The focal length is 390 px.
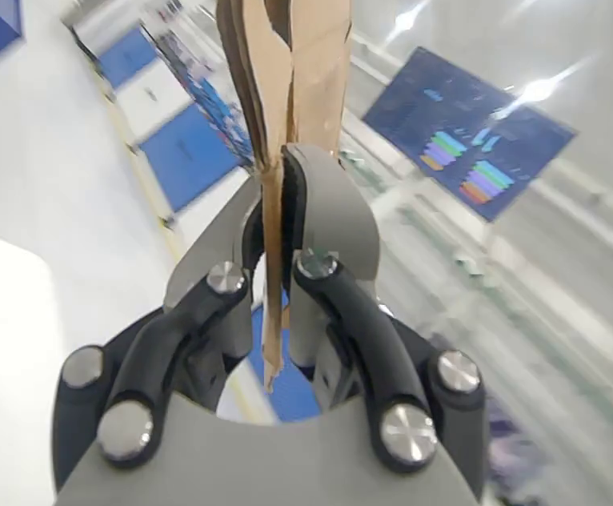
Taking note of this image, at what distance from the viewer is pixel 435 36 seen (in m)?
4.193

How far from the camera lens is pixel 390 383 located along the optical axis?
7.2cm

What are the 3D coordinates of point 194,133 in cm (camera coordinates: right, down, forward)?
(-136.7, -150.4, 458.7)

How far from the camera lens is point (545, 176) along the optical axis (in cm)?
393.2

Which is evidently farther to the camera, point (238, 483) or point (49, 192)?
point (49, 192)

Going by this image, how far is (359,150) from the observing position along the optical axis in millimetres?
4894

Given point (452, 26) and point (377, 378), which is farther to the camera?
point (452, 26)

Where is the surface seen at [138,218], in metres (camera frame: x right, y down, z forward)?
(-1.738, -0.346, 3.912)

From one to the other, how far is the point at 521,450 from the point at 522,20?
4.297 meters

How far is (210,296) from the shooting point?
8.4cm

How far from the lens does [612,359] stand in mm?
4167

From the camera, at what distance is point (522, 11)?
3.516 m

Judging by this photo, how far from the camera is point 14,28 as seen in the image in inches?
42.70

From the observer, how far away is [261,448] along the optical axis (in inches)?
2.54

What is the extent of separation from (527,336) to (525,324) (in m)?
0.128

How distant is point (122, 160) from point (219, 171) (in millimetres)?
1391

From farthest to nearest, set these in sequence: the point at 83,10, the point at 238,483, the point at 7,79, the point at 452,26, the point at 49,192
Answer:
the point at 83,10 → the point at 452,26 → the point at 7,79 → the point at 49,192 → the point at 238,483

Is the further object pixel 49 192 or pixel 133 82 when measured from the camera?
pixel 133 82

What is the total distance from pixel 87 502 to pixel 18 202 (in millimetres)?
2712

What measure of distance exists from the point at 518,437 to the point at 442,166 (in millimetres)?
2890

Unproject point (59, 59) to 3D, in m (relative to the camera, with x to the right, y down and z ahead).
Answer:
(-3.405, -2.639, 4.546)

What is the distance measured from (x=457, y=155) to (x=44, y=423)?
3987mm

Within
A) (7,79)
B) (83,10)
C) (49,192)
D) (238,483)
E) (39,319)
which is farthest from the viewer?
(83,10)
